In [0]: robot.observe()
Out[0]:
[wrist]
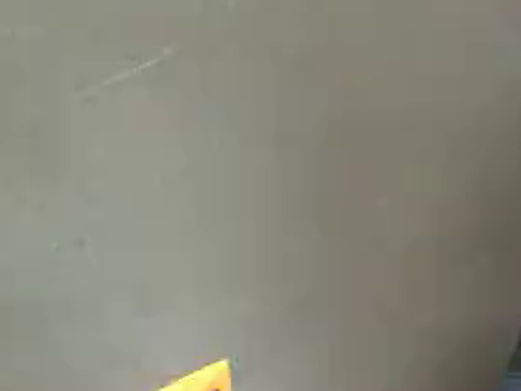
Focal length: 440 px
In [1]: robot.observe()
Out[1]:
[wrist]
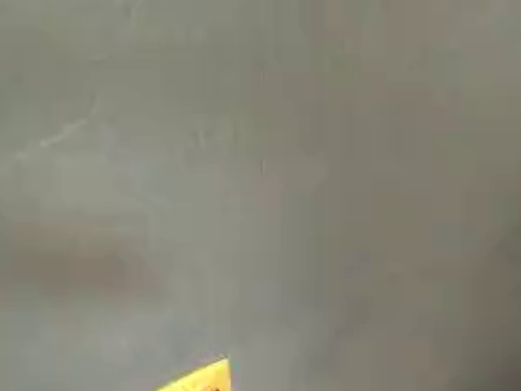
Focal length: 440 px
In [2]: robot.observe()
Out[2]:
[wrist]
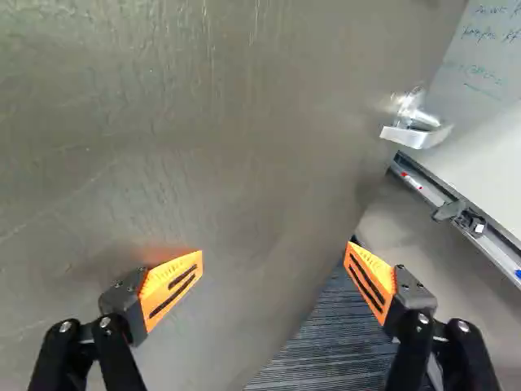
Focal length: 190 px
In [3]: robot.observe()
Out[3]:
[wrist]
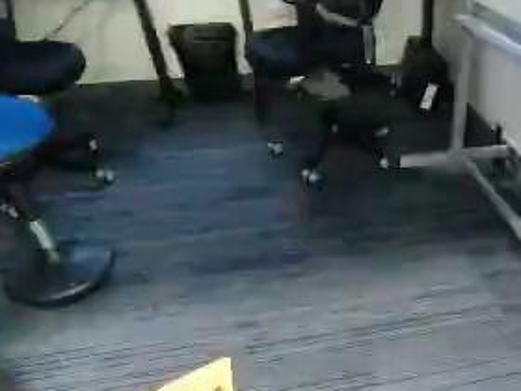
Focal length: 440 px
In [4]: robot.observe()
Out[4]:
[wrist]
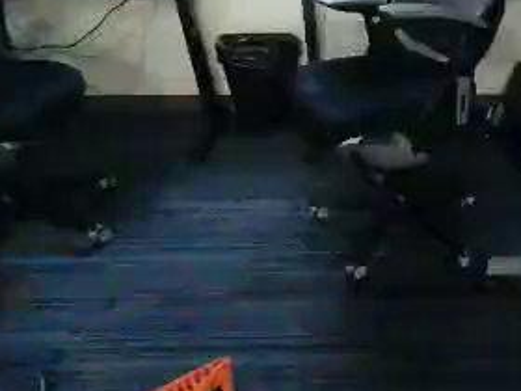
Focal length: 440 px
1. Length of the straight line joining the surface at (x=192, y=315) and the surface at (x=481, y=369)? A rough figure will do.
856mm.
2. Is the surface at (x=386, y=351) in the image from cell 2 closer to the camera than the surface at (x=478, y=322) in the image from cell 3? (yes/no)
Yes.
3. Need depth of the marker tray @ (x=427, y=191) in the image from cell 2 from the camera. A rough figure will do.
780mm.
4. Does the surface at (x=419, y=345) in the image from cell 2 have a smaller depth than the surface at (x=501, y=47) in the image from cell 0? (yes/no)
Yes.
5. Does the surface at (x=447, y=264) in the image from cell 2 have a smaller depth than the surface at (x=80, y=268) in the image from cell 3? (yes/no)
Yes.
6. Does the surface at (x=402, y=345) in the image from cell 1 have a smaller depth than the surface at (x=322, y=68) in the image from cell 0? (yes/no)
No.
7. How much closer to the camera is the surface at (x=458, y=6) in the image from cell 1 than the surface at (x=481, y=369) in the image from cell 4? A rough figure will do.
806mm.
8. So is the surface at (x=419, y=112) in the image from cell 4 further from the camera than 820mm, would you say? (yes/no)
Yes.
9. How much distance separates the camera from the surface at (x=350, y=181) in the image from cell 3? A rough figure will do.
2044mm.
